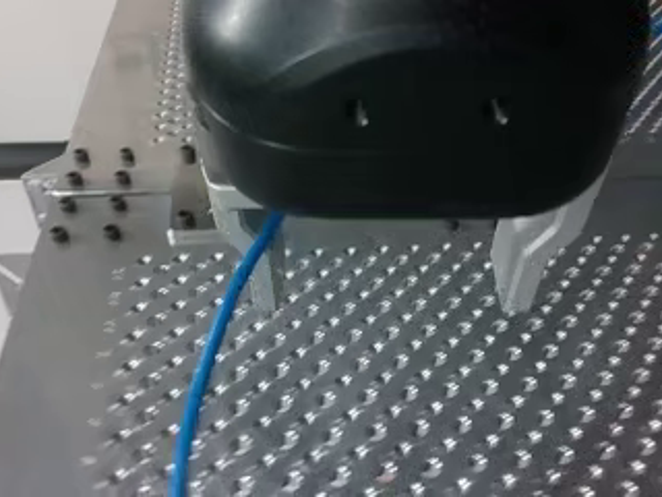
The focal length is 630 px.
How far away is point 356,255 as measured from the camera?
1.234 feet

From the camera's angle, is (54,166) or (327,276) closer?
(327,276)

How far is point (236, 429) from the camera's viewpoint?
0.277 metres

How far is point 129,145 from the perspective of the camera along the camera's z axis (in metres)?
0.459

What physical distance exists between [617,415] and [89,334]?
259 millimetres

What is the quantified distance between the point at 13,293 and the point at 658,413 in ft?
1.181

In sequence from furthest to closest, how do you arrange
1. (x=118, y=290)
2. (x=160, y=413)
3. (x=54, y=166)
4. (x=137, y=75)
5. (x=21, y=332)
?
(x=137, y=75) → (x=54, y=166) → (x=118, y=290) → (x=21, y=332) → (x=160, y=413)

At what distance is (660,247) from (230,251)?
270 millimetres

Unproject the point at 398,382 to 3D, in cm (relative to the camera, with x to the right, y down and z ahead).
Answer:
(3.3, 6.5, 30.2)

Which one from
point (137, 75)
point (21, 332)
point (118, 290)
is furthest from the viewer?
point (137, 75)

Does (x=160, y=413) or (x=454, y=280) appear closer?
(x=160, y=413)

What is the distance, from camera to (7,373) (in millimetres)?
296

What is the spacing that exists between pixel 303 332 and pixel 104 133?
0.809 feet

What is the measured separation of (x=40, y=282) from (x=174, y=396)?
11.1cm

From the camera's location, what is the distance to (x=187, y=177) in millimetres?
424

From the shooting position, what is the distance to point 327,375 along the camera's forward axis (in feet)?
0.993

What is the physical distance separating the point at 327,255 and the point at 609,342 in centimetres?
16.2

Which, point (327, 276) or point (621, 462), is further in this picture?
point (327, 276)

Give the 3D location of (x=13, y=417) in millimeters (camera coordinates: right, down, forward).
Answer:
(-139, 74, 278)

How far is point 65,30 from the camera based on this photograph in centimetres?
64.1

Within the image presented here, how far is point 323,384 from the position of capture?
0.299 m

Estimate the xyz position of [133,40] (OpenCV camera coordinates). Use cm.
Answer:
(-18.6, -19.6, 60.7)

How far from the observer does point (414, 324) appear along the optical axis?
0.333 m
